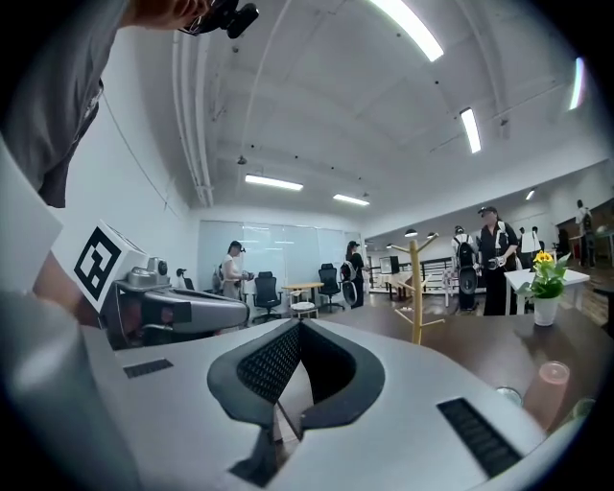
16 ft — is the point at column 276, row 148 closer than that to the camera?
Yes
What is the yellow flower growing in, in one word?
Pot
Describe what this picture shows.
A fisheye view from a gripper looks over a dark tabletop with a peg stand and a potted yellow flower, in a bright white room where several people are standing among chairs and tables.
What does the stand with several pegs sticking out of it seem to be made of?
It seems to be made of light-coloured wood.
Measure the straight-line distance from the spot at column 416, row 287 to the point at column 291, row 117. Answer in feet. Digits only.
10.2
When you look at this picture and think about how far things are from the camera, which would you say is nearer, the point at column 291, row 117 or the spot at column 416, row 287?
spot at column 416, row 287
